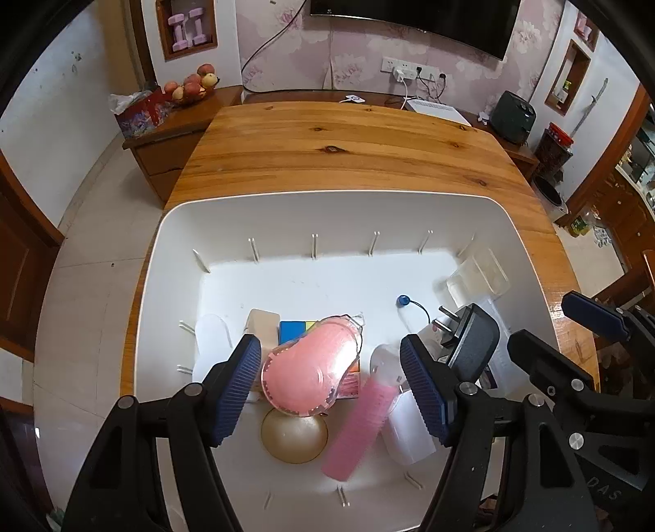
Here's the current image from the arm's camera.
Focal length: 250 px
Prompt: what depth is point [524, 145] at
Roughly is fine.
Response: 111 centimeters

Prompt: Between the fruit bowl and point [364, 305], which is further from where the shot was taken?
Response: The fruit bowl

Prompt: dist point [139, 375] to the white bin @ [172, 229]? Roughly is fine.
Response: 12 centimeters

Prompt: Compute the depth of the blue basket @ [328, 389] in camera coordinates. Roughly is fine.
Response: Blue basket not found

